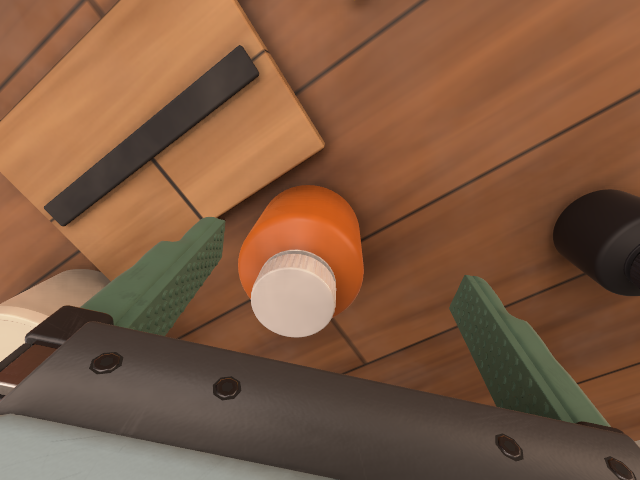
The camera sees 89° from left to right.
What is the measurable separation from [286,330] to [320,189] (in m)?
0.106

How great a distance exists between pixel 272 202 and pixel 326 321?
0.099 m

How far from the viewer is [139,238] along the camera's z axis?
263mm

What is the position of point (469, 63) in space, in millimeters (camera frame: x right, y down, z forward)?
(97, -114, 210)

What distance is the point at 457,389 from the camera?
32.9cm

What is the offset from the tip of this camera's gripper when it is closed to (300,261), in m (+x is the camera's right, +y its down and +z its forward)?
(-0.020, -0.001, 0.020)

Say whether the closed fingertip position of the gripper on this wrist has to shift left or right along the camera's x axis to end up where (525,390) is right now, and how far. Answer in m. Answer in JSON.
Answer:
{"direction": "right", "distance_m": 0.051}

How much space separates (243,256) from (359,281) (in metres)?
0.073

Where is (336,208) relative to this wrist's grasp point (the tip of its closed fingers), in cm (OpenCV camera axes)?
(0.1, -3.3, 6.4)

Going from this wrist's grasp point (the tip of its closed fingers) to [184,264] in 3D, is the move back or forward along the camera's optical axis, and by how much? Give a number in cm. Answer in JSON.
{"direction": "back", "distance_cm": 4.3}

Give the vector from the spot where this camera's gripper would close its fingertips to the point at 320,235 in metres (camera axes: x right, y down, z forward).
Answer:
(-0.010, -0.015, 0.035)

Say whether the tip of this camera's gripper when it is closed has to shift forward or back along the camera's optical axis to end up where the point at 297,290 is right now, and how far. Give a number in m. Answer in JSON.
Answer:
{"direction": "forward", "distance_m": 0.019}

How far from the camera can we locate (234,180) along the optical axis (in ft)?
0.780

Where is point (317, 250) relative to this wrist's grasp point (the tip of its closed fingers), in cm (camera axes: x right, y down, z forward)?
(-1.1, -0.6, 3.5)

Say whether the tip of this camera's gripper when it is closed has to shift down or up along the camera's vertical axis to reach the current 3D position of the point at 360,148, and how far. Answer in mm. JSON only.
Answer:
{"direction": "up", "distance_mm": 79}

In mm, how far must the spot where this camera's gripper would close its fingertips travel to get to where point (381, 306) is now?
156

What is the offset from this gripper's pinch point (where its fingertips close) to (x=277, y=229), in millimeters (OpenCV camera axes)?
(-35, -18, 36)

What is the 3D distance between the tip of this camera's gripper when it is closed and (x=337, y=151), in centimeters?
11.6

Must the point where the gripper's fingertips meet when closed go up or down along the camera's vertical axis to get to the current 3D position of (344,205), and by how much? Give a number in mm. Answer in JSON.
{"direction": "up", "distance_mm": 37}

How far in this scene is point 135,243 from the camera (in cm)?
26.6
